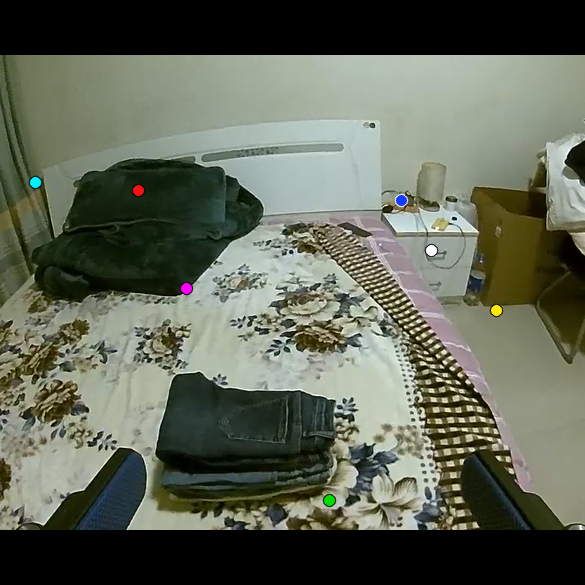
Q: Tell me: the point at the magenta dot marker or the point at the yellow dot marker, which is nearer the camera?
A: From the camera's viewpoint, the closer of the point at the magenta dot marker and the point at the yellow dot marker is the point at the magenta dot marker.
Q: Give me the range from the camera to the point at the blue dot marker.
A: Looking through the camera, the point at the blue dot marker is about 6.5 ft away.
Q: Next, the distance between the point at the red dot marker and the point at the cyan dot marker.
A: Taking depth into account, the point at the red dot marker and the point at the cyan dot marker are 2.7 ft apart.
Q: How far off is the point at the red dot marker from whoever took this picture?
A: The point at the red dot marker appears at a camera distance of 4.8 ft.
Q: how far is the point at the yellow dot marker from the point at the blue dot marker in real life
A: The Euclidean distance from the point at the blue dot marker to the point at the yellow dot marker measures 2.7 ft.
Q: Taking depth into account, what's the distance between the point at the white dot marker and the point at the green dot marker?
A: Measured in 3D, the distance from the point at the white dot marker to the point at the green dot marker is 4.7 ft.
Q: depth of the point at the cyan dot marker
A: The point at the cyan dot marker appears at a camera distance of 5.5 ft.
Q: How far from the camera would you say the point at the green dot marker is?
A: From the look of it, the point at the green dot marker is 2.1 ft from the camera.
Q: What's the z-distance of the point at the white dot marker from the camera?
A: From the lens, the point at the white dot marker is about 5.8 ft away.
